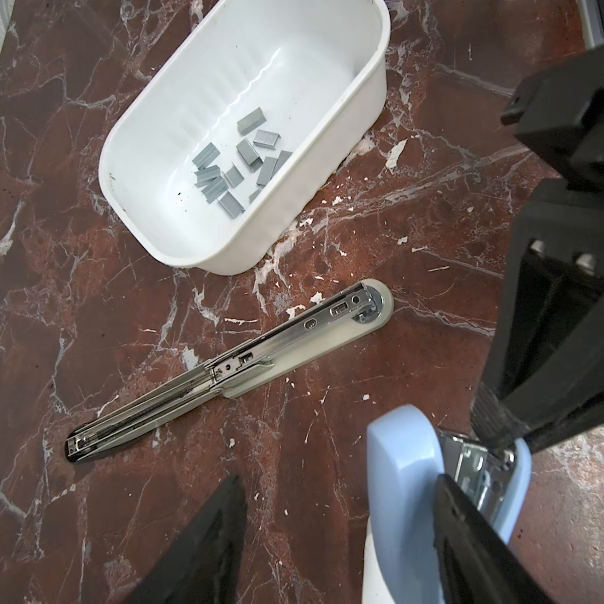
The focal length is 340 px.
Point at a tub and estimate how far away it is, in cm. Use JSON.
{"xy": [223, 255], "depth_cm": 24.9}
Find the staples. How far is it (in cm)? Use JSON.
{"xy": [223, 182], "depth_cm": 32.2}
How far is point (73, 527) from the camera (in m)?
0.290
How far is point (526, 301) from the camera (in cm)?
12.2
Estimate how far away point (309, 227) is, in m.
0.295
